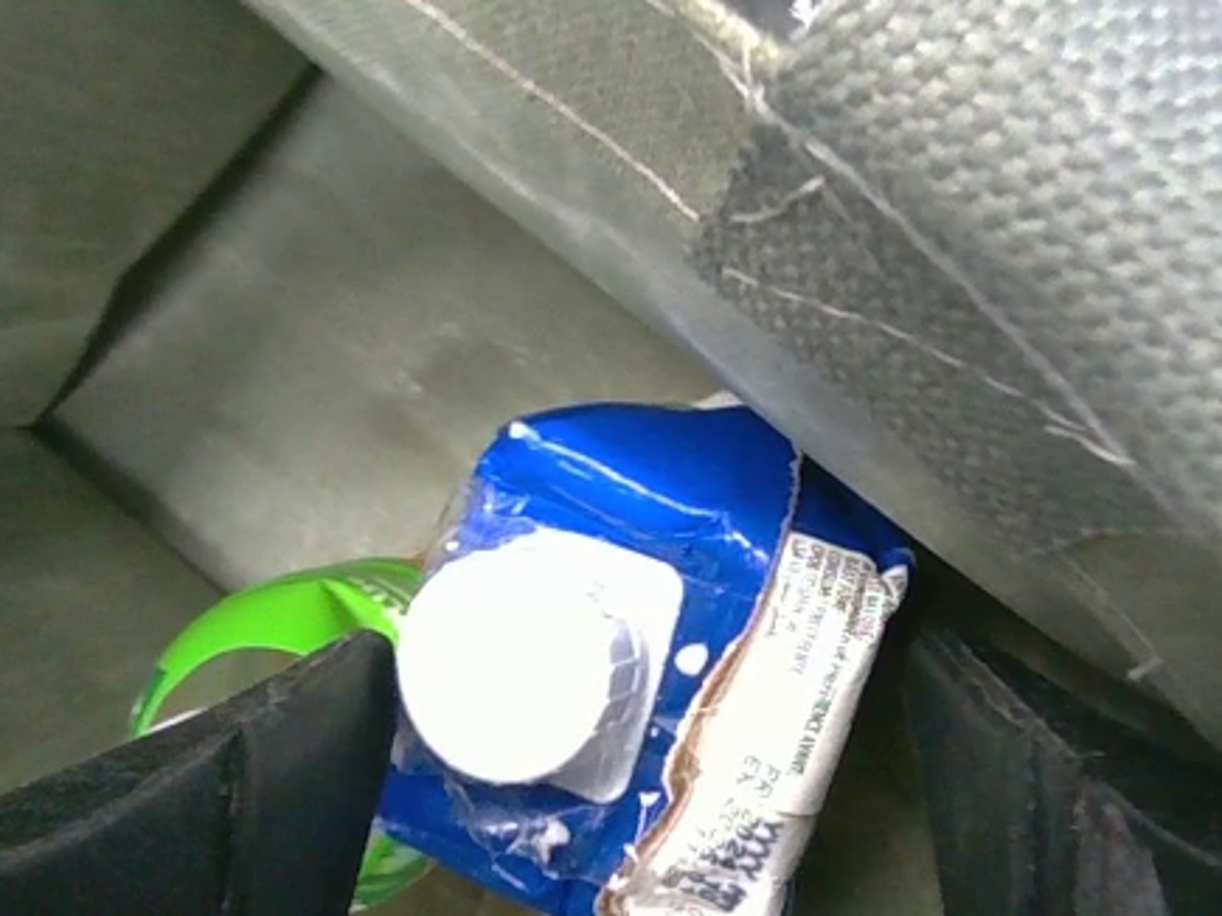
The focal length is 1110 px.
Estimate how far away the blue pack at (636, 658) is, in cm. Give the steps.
Actual size ≈ 5.5 cm
Endpoints: (427, 581), (846, 735)
Size in pixels = √((846 − 427)² + (735 − 581)²) = 446 px
Depth = focal length × actual size / size in pixels = 1110 × 5.5 / 446 = 13.7 cm
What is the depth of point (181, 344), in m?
0.367
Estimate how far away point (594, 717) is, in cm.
13.2
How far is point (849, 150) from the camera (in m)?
0.069
